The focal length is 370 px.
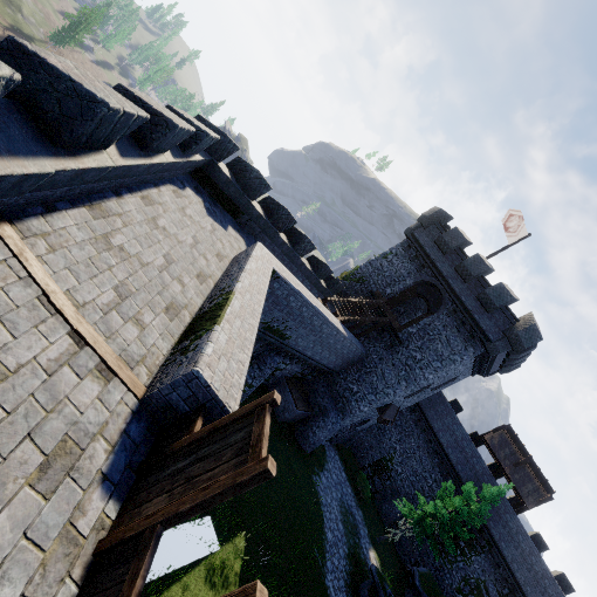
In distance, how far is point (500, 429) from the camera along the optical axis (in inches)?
1411

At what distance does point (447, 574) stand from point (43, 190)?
135 feet

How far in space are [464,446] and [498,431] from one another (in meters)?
3.45

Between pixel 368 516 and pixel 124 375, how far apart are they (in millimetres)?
31710

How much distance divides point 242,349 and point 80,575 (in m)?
3.80

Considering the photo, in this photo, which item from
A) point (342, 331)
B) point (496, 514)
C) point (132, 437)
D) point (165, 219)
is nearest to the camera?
point (132, 437)

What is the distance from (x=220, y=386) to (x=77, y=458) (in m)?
1.90

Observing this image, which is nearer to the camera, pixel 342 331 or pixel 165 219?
pixel 165 219

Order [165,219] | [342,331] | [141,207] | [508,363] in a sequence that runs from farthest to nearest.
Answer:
[508,363], [342,331], [165,219], [141,207]

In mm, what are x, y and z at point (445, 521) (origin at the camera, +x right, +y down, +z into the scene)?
(10526, 15872, 28516)

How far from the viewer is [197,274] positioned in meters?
9.45

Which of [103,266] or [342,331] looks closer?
[103,266]

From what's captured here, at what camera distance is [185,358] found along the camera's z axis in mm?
5767

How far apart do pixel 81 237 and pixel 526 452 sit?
135 feet

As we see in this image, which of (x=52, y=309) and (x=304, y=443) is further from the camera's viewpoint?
(x=304, y=443)

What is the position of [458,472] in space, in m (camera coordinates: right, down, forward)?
(14.29, 15.41, 35.25)

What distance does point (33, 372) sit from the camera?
4.07m

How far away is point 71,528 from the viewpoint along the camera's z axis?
147 inches

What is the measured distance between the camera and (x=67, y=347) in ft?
15.3

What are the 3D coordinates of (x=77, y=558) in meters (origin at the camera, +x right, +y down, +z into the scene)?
(-2.06, 2.41, 3.66)

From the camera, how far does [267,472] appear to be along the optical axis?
3.44 metres

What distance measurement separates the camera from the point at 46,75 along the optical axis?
4205 millimetres

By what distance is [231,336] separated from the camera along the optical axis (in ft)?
22.0
